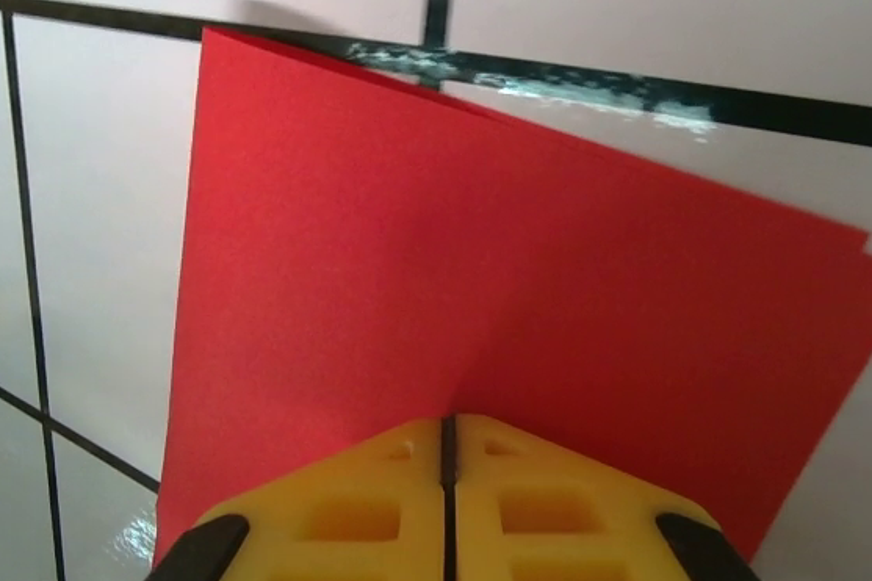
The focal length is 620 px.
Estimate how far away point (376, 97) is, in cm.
8.6
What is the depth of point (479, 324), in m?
0.086
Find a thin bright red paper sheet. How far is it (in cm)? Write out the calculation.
Position in the image: (403, 254)
Opposite edges: (180, 293), (867, 360)
Size in pixels = sqrt((867 - 180)**2 + (360 - 293)**2) = 690 px
Physical size ~ 10.3 cm
Depth = focal length * physical size / size in pixels = 620 * 10.3 / 690 = 9.3 cm
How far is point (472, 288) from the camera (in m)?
0.085
